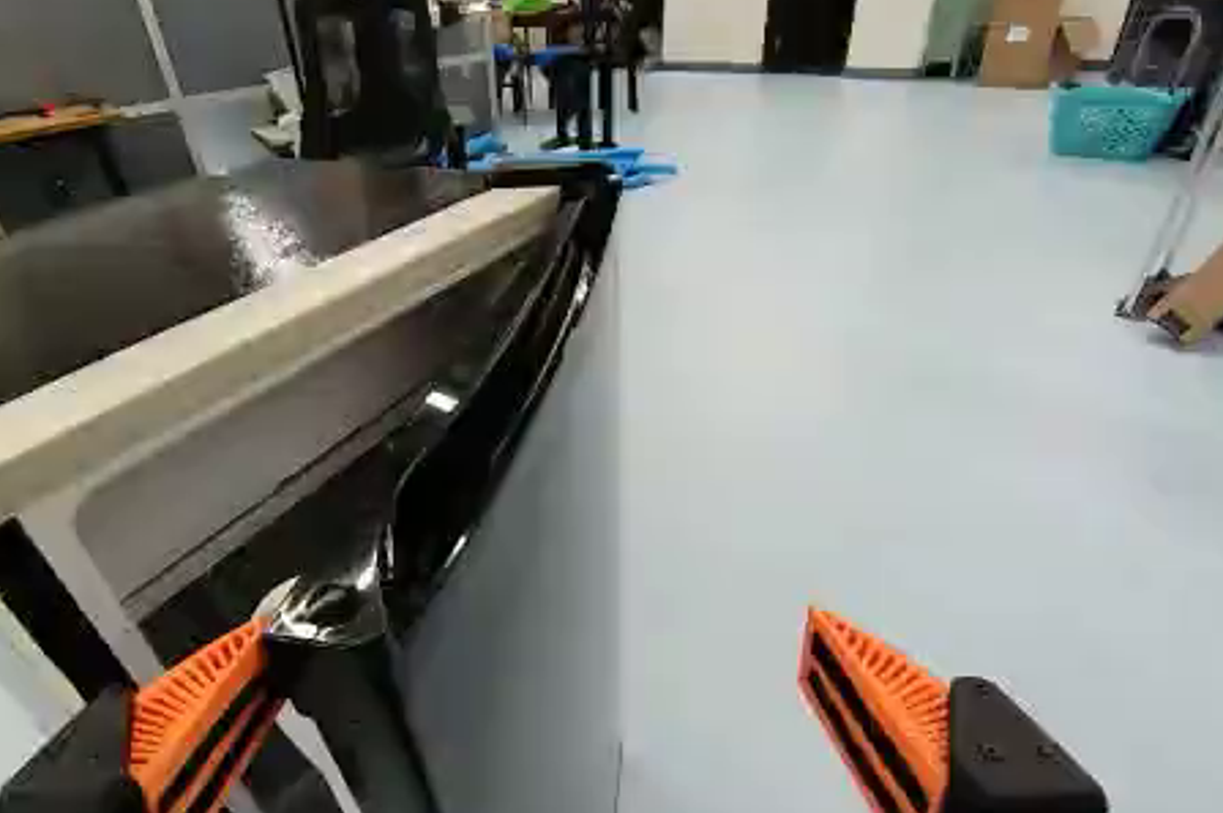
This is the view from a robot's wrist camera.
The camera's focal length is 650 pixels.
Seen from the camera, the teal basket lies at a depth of three hundred thirteen centimetres.
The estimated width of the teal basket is thirty-four centimetres.
